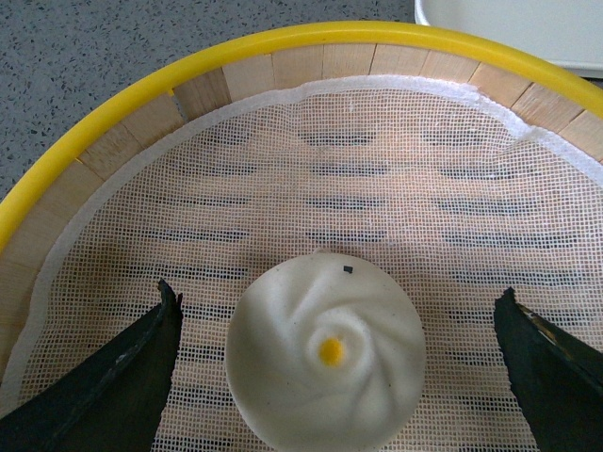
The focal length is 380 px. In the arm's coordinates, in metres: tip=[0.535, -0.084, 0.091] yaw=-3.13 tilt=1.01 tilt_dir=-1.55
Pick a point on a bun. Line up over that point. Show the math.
Bun: pixel (325, 362)
Where the gripper would land: (333, 310)
Gap right in the image ≈ -0.003 m
Gap up in the image ≈ -0.014 m
Image right, in the arm's axes = (cos(yaw), sin(yaw)) = (cos(-3.13), sin(-3.13)) = (-1.000, -0.012)
Image up, in the arm's axes = (-sin(yaw), cos(yaw)) = (0.012, -1.000)
Move = gap right · image right + gap up · image up = -0.003 · (-1.000, -0.012) + (-0.014) · (0.012, -1.000) = (0.003, 0.014) m
Target = tip + move = (0.535, -0.084) + (0.003, 0.014) = (0.538, -0.070) m
Distance to move = √(0.003² + 0.014²) = 0.014 m
Lined up before the move (within 0.02 m)? 0.014 < 0.02, so yes
